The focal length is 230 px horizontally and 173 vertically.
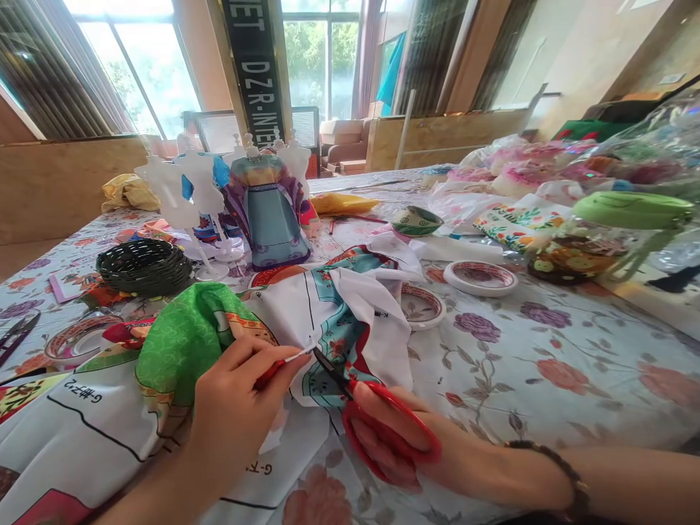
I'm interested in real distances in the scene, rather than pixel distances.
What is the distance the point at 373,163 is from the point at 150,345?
2971 mm

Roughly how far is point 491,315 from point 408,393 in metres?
0.214

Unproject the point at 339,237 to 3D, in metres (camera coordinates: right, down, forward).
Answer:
(-0.029, -0.079, 0.550)

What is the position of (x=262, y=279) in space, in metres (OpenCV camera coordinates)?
(-0.150, 0.037, 0.373)

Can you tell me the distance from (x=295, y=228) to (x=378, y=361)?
0.280m

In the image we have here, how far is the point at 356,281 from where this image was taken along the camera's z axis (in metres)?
0.309

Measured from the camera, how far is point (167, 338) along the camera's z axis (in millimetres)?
180

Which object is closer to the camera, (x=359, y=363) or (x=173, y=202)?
(x=359, y=363)

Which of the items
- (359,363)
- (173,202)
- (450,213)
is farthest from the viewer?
(450,213)

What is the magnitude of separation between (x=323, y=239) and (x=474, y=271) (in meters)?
0.298

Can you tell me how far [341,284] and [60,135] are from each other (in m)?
2.765

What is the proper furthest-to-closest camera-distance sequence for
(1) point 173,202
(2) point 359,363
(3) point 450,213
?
(3) point 450,213, (1) point 173,202, (2) point 359,363

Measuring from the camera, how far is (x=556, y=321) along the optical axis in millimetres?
349

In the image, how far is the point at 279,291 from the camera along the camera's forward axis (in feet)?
0.971

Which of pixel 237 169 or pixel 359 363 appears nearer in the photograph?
pixel 359 363

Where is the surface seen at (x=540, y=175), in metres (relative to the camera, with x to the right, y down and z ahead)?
(0.396, -0.247, 0.598)

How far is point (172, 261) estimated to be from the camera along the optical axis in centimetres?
29.7

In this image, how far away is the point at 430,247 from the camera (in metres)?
0.469

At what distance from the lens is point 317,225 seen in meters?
0.597

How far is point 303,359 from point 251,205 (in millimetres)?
286

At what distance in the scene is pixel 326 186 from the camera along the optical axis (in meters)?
1.026

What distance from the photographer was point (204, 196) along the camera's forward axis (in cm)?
34.5

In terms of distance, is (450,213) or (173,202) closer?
(173,202)
